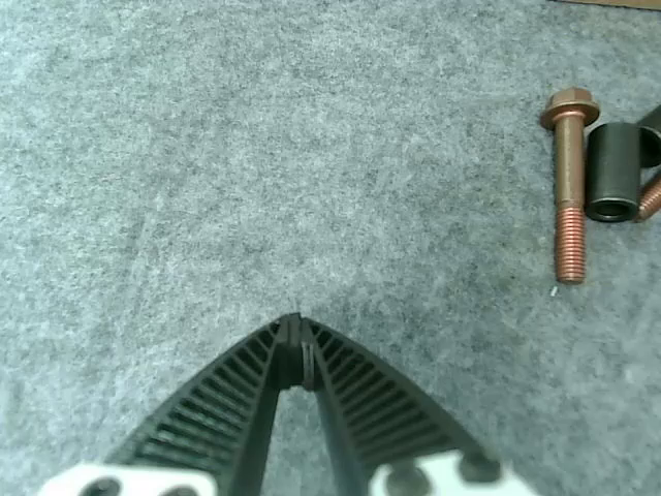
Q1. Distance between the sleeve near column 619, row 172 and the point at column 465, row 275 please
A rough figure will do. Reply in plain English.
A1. Estimated: 67 mm.

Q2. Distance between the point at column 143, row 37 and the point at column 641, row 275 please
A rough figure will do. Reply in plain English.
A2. Estimated: 219 mm.

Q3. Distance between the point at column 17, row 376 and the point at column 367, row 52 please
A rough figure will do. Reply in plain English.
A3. Estimated: 179 mm.

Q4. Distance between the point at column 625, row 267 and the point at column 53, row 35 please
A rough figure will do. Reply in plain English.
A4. Estimated: 246 mm.

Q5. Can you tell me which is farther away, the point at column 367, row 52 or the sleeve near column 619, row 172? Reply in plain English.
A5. The point at column 367, row 52 is the more distant one.

